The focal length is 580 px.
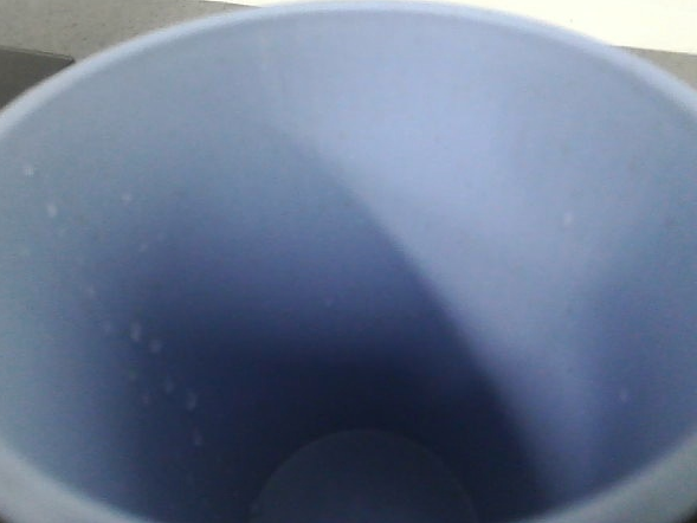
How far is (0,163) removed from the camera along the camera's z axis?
71 mm

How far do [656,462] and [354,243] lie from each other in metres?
0.07

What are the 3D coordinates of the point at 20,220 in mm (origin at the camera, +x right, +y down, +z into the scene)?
(-41, -5, 74)

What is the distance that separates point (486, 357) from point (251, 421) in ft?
0.17

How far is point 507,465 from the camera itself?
0.376 feet

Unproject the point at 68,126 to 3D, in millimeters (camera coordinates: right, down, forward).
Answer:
(-37, -18, 78)

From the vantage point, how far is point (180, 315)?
10.0 centimetres

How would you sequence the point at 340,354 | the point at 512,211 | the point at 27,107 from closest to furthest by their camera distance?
the point at 27,107
the point at 512,211
the point at 340,354

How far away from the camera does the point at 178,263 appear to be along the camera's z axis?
9.7 centimetres

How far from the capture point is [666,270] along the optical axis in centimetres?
7.4

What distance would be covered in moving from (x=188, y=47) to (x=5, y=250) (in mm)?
37

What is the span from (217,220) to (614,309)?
0.06 m

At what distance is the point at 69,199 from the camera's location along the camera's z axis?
0.263 ft

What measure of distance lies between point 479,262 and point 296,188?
3.5 centimetres

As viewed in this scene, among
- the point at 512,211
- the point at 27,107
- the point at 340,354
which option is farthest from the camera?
the point at 340,354

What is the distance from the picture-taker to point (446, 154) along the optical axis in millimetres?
97

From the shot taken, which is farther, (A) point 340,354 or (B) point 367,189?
(A) point 340,354

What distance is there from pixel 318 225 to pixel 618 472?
61mm

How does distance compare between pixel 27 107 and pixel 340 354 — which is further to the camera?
pixel 340 354

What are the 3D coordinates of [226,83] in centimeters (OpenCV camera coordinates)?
(-1.9, -2.7, 8.9)

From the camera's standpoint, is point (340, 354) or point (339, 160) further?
point (340, 354)

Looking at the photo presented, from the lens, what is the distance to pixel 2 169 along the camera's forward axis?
72 millimetres

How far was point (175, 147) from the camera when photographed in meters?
0.09
